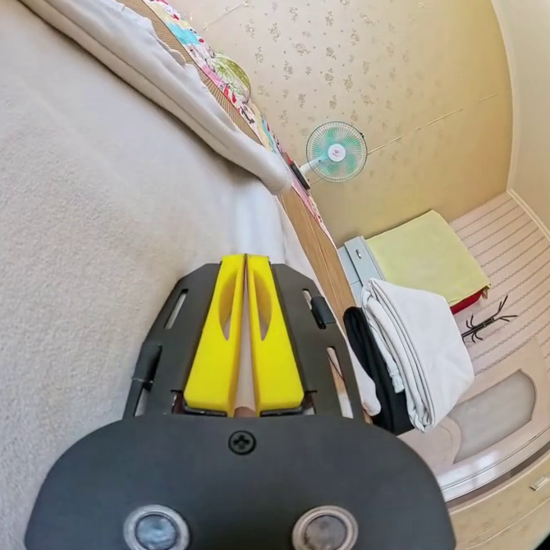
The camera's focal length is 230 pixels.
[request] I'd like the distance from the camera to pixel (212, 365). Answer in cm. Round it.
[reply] 7cm.
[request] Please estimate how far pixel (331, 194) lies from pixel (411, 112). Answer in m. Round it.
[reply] 0.93m.
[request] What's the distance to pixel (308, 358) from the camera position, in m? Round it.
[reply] 0.07m.
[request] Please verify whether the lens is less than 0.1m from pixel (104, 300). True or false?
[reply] True.
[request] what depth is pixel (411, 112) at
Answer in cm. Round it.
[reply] 131cm.
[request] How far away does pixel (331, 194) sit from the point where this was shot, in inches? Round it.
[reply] 72in.
